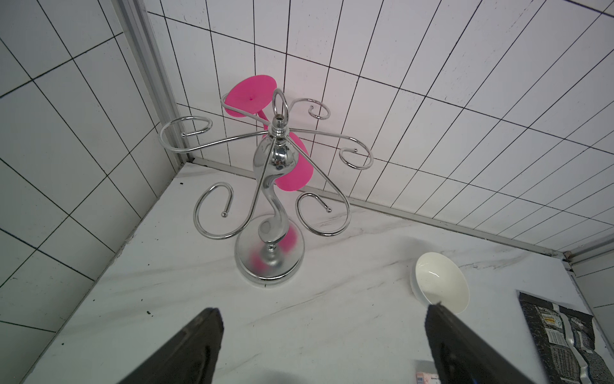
<question>Is the gap between the fingertips and the chrome stand seen at (261, 231) smaller than 20 cm?</question>
<answer>No</answer>
